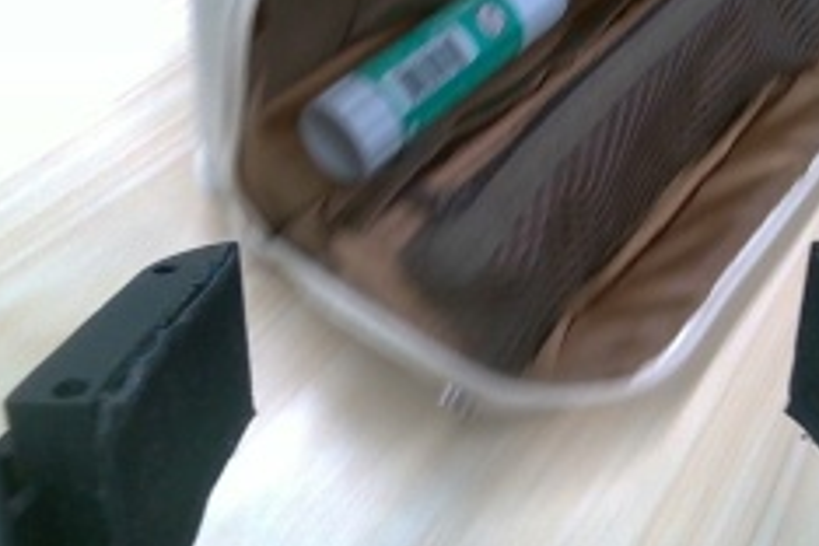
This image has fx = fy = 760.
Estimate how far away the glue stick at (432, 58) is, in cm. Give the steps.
Real span ≈ 2.3 cm
Edge pixels: (410, 31), (463, 97)
Span in pixels = √((463 - 410)² + (97 - 31)²) = 85 px
Distance = focal length · real span / span in pixels = 760 · 2.3 / 85 = 20.6 cm
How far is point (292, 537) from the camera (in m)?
0.16
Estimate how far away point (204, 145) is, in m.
0.16
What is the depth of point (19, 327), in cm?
18.3
